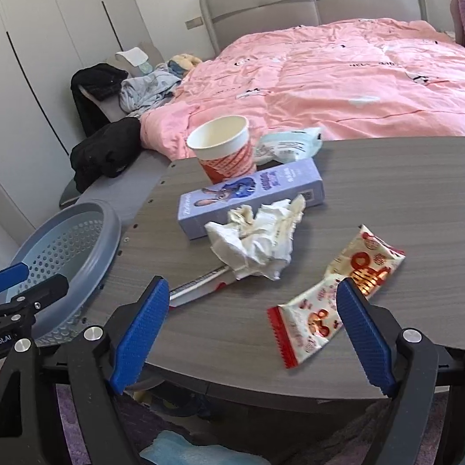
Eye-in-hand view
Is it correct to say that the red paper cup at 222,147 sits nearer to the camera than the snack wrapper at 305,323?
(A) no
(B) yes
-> A
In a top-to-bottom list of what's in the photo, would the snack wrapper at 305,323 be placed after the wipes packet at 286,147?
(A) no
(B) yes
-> B
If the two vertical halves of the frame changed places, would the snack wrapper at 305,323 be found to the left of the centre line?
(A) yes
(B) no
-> A
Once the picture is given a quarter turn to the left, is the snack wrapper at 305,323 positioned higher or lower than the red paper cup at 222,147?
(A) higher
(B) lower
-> A
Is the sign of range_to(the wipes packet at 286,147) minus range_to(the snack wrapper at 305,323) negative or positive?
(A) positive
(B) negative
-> A
